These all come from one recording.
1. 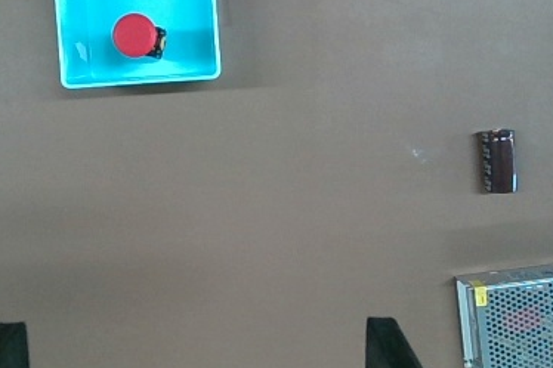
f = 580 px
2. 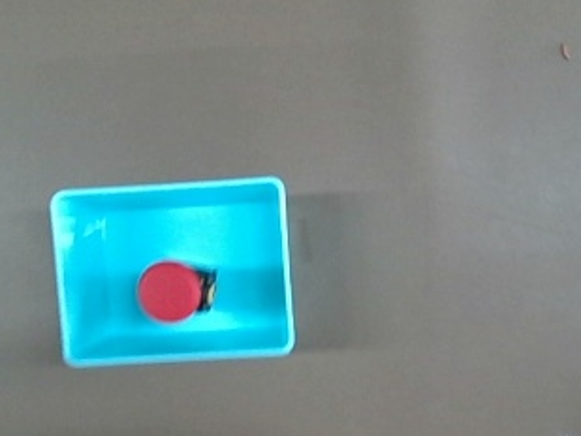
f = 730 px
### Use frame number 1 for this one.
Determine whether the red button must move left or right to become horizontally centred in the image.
right

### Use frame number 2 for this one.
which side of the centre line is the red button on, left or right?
left

